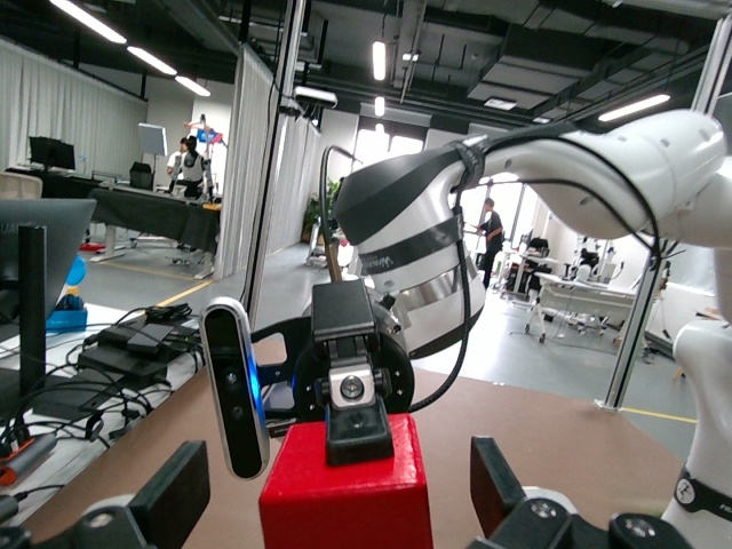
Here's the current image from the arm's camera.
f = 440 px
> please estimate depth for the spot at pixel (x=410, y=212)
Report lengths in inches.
15.0 inches from the camera.
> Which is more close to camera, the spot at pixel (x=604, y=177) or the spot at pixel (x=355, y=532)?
The spot at pixel (x=355, y=532) is closest.
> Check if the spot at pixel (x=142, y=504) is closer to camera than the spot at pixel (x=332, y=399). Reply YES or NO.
YES.
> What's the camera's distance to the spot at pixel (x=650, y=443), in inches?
Roughly 47.7 inches.
